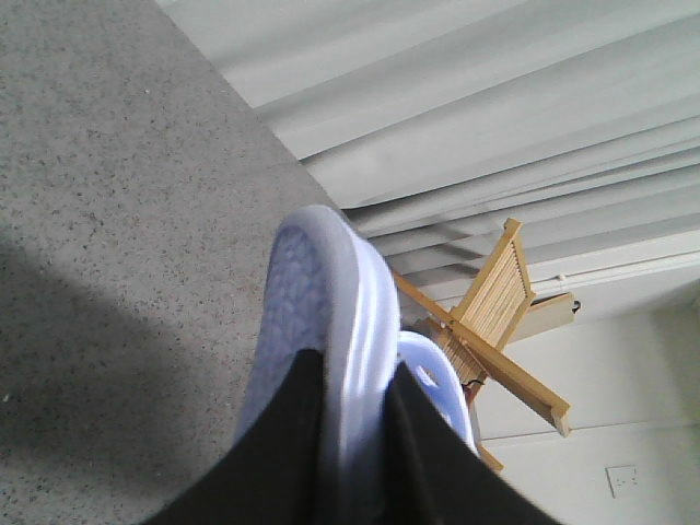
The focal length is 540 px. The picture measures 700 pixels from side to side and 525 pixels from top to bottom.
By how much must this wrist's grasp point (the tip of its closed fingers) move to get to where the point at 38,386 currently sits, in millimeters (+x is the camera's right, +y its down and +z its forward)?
(-166, 45, 175)

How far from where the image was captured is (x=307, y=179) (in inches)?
30.03

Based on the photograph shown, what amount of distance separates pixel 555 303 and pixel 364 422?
57.43 inches

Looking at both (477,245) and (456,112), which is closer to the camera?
(456,112)

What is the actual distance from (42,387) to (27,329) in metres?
0.032

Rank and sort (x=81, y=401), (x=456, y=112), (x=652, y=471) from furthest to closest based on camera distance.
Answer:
1. (x=652, y=471)
2. (x=456, y=112)
3. (x=81, y=401)

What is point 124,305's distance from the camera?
366 mm

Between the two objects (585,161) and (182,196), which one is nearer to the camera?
(182,196)

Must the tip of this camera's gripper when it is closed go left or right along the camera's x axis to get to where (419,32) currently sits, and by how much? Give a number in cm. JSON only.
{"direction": "right", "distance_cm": 7.1}

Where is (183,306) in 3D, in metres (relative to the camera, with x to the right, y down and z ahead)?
(-0.132, 0.052, 0.427)

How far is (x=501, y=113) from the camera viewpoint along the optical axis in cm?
71.9

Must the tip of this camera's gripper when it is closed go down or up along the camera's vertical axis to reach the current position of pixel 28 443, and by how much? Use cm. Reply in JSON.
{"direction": "down", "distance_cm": 7.1}

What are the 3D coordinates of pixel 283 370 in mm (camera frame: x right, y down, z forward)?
(-16, 30, 127)

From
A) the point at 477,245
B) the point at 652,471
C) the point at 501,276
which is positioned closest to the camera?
the point at 501,276

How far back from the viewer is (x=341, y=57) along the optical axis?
581 mm

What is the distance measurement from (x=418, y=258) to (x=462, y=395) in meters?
0.968

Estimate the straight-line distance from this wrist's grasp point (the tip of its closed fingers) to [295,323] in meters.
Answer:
0.021

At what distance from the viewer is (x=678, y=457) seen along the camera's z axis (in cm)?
154.8

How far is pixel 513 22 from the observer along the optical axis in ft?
1.974

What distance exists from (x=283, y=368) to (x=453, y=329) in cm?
76.5

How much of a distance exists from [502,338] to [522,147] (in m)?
0.552

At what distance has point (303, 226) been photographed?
0.130 m

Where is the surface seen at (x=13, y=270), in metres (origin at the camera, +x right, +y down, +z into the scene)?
(-0.181, 0.016, 0.293)

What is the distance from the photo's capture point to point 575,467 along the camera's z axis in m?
1.630

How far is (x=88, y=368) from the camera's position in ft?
1.066

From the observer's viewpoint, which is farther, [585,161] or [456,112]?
[585,161]

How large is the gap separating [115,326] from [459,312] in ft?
2.019
